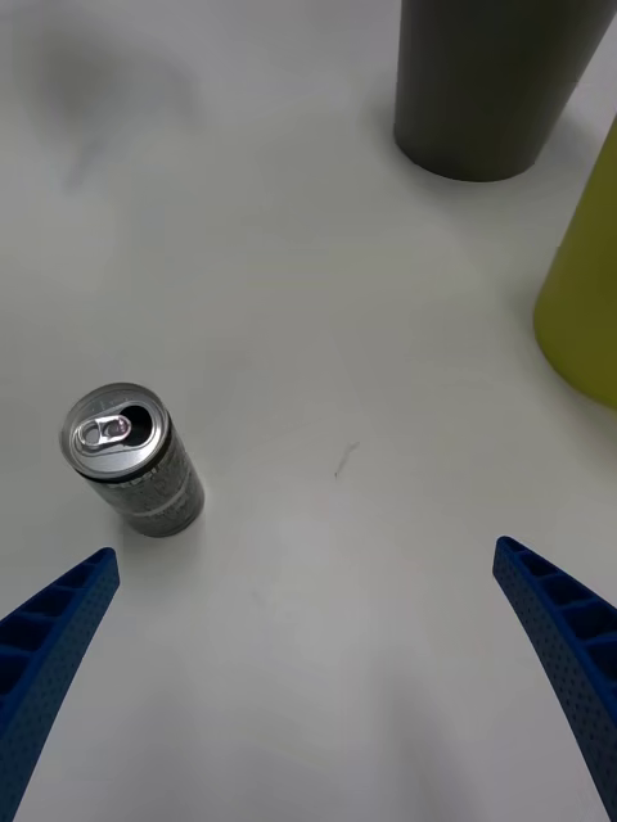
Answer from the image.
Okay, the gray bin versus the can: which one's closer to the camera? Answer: The can is closer to the camera.
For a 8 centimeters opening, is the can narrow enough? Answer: yes
